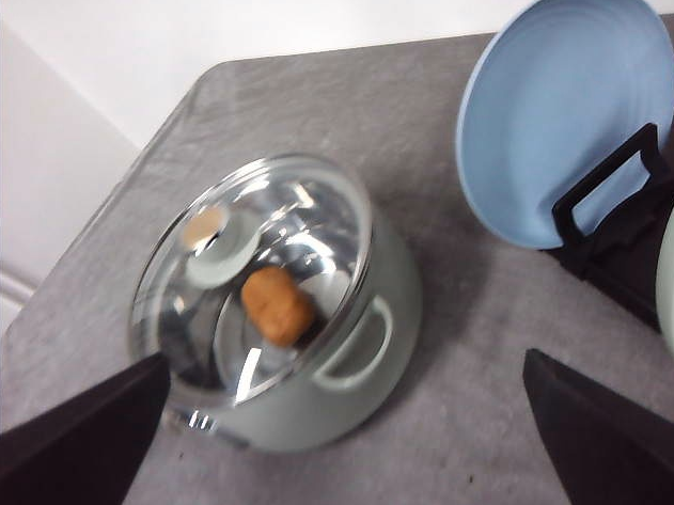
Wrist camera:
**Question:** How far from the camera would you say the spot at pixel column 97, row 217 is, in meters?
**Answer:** about 0.865 meters

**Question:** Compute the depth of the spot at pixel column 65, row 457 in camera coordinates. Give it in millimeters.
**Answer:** about 77 millimeters

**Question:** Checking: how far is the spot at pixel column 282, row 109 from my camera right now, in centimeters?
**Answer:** about 77.8 centimeters

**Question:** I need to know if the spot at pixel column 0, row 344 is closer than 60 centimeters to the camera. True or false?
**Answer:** false

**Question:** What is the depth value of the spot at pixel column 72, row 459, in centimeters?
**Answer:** about 7.7 centimeters

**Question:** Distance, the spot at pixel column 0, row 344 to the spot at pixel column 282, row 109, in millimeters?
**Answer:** about 587 millimeters

